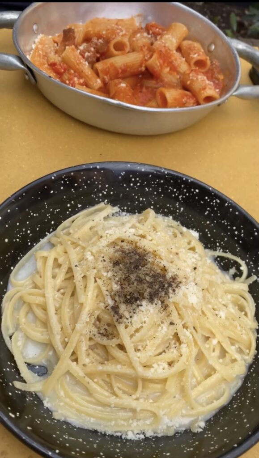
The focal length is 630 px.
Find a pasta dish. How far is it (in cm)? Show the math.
Location: (131, 62)
Edge pixels: (33, 47), (223, 78)
Apparent size = √((223 − 33)² + (78 − 47)²) = 193 px
Real size ≈ 18.0 cm
Depth = focal length × real size ÷ apparent size = 630 × 18.0 ÷ 193 = 58.8 cm
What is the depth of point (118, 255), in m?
0.464
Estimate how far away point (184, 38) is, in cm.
63.7
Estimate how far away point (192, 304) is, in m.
0.458
